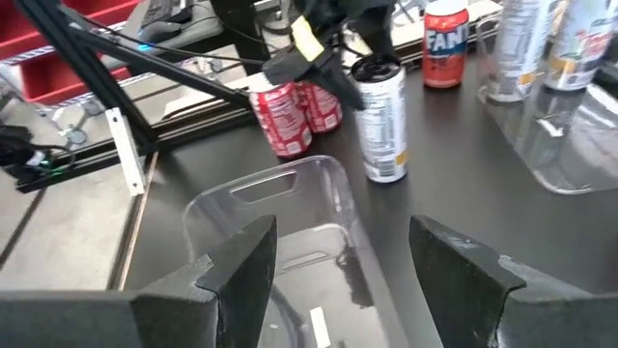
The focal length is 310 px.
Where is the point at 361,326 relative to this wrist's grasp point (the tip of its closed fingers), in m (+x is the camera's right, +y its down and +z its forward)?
(0.036, 0.127, 0.196)

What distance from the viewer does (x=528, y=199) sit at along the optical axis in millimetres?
355

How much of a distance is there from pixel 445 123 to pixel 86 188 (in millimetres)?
643

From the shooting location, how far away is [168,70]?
502mm

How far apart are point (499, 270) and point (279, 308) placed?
0.31m

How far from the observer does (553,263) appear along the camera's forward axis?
303 millimetres

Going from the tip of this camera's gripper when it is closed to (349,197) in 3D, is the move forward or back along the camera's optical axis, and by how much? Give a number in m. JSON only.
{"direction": "forward", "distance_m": 0.210}

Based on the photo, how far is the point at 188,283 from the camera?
0.06 metres

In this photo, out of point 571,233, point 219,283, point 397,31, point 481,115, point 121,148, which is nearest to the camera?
point 219,283

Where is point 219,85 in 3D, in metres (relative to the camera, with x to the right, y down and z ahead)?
(-0.165, -0.160, 0.545)

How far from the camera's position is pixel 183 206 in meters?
0.48

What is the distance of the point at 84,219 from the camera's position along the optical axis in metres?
0.52

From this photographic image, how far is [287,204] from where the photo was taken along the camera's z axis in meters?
0.36

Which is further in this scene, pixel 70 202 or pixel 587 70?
pixel 70 202

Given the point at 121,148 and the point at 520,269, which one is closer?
the point at 520,269

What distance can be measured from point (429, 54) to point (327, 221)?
311 millimetres

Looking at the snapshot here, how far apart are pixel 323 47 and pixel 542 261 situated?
293mm

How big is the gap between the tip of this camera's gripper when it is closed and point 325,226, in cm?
28.6

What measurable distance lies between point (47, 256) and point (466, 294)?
0.61 m

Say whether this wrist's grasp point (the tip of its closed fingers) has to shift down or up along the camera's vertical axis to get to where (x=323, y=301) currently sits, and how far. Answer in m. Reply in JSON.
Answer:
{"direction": "down", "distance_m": 0.112}

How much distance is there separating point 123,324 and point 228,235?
0.34 m

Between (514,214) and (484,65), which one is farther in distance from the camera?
(484,65)

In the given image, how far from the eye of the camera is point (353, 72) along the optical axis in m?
0.33

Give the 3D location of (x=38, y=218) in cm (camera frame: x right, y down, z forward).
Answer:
(-49.2, 7.4, 55.3)

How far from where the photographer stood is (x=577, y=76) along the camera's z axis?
0.42 meters

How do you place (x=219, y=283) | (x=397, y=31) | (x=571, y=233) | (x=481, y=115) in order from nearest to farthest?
(x=219, y=283) → (x=571, y=233) → (x=481, y=115) → (x=397, y=31)

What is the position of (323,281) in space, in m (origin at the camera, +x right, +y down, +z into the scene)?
(0.009, 0.115, 0.346)
